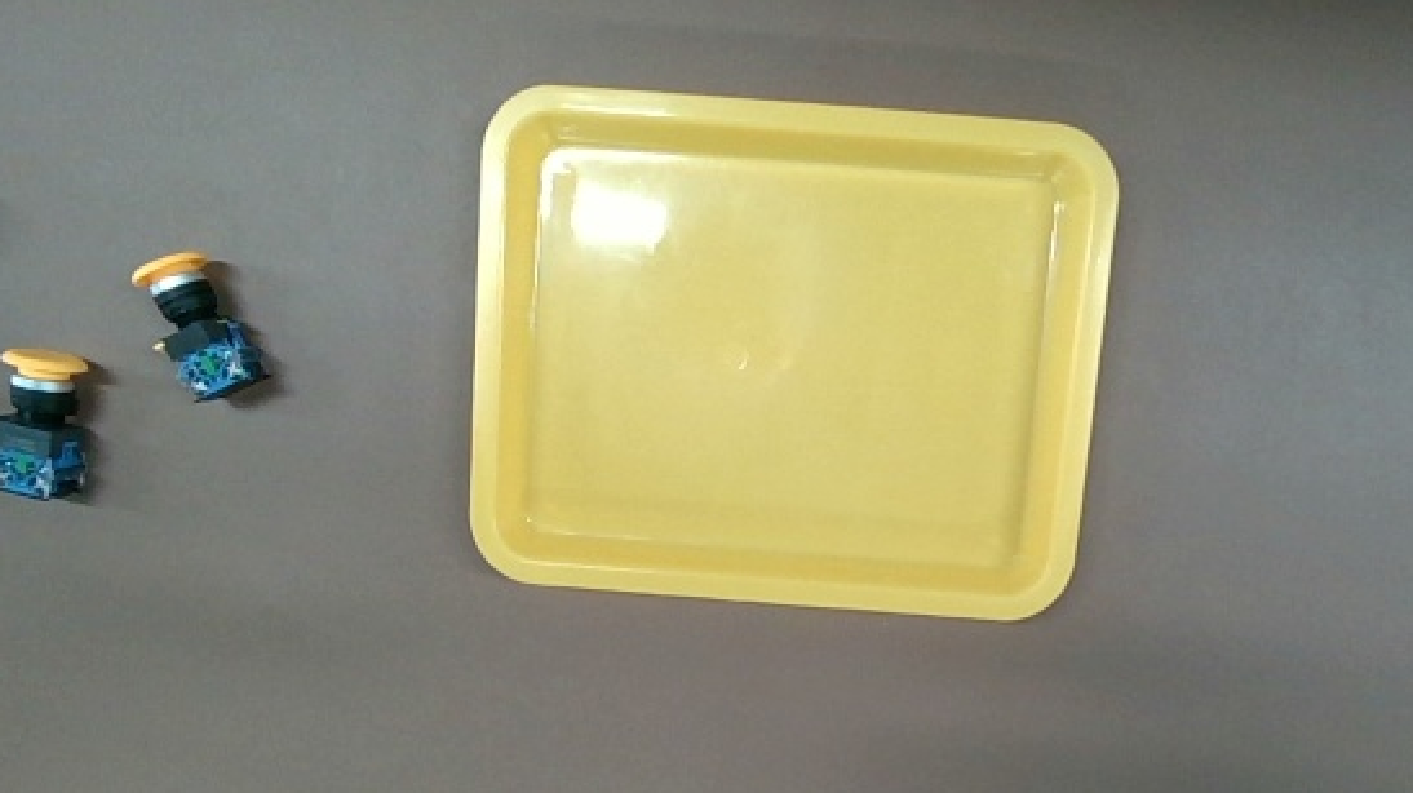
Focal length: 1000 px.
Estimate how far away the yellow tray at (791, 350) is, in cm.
54.3
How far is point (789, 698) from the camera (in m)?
0.59
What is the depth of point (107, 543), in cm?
58.5
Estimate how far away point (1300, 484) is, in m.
0.56
